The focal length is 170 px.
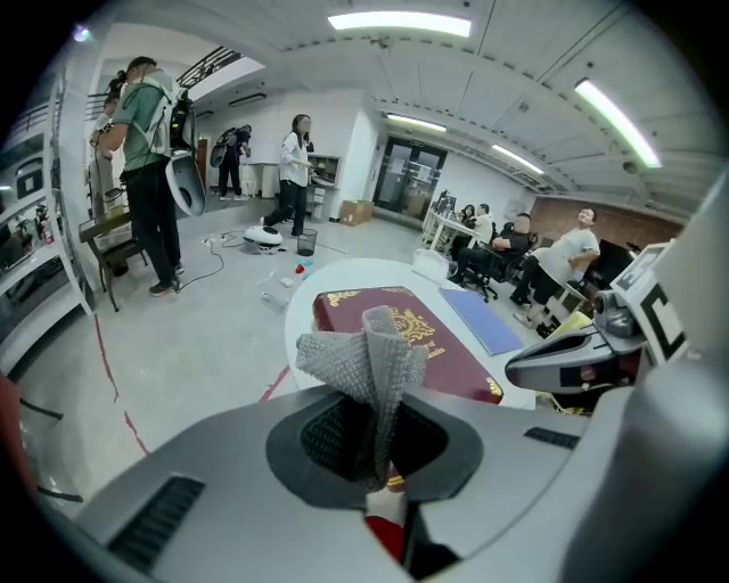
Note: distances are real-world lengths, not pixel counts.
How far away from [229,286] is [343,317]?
57.32 inches

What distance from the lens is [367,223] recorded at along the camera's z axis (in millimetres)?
3836

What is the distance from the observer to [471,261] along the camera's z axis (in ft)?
6.62

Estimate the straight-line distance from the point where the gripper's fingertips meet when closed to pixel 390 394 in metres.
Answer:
0.04

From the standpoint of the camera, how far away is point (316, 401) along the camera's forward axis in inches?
2.86

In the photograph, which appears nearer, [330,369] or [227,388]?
[330,369]

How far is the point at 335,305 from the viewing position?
0.709ft

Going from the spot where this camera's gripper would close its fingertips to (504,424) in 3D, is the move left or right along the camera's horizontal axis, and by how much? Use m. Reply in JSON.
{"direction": "right", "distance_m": 0.042}

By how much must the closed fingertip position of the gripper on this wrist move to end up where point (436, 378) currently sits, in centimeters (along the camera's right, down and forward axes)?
(6.2, 3.3, 5.0)

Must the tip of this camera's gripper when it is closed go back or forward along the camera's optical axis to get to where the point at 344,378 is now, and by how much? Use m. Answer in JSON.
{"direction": "back", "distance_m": 0.033}

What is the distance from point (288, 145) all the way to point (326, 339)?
2.42 m

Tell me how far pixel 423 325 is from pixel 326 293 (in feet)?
0.46

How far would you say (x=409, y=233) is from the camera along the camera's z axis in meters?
4.05

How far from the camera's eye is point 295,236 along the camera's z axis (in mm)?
2262

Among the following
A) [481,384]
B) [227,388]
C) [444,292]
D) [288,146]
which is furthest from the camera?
[288,146]

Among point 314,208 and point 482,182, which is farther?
point 482,182

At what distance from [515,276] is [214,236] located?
5744 millimetres

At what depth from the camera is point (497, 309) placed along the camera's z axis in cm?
204.5

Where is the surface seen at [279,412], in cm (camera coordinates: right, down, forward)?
(-3.8, 5.1, 6.0)

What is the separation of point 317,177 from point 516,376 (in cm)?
359.9

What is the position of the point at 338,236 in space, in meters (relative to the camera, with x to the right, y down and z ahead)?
(-0.470, -0.942, 2.684)

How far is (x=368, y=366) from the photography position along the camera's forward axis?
0.08 m

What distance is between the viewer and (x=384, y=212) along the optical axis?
478.7 cm

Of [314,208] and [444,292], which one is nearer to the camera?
[444,292]

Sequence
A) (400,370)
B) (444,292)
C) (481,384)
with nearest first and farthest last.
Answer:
(400,370) → (481,384) → (444,292)

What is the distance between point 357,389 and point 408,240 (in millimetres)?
3731

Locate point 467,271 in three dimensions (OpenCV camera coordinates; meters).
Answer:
(1.501, -0.345, 2.378)
